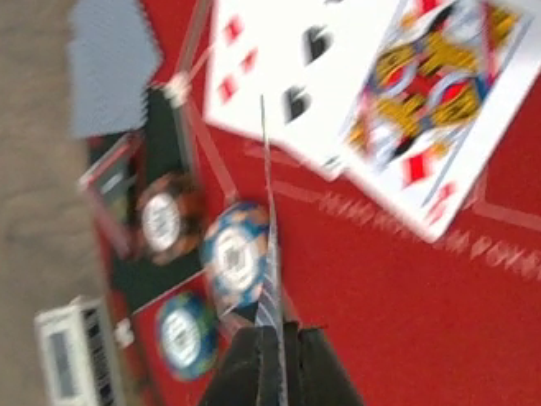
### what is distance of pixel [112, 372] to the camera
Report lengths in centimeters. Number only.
39.5

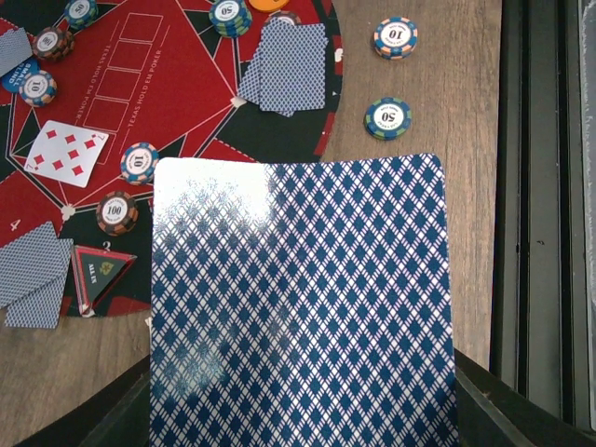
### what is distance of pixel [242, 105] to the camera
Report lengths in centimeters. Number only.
36.2

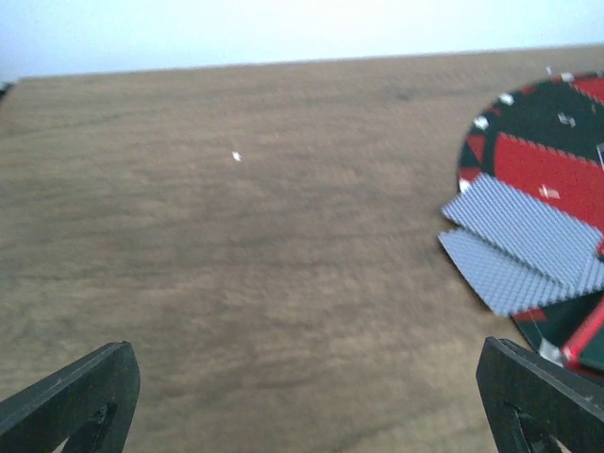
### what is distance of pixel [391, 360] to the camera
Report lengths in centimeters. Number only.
18.3

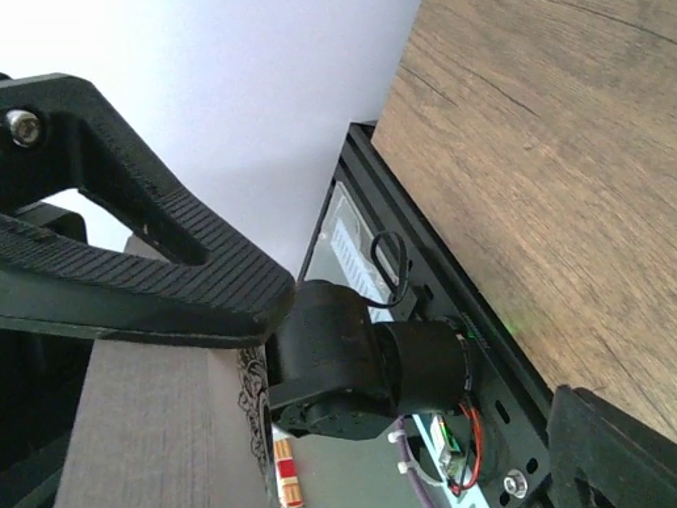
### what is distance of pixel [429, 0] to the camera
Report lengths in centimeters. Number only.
42.9

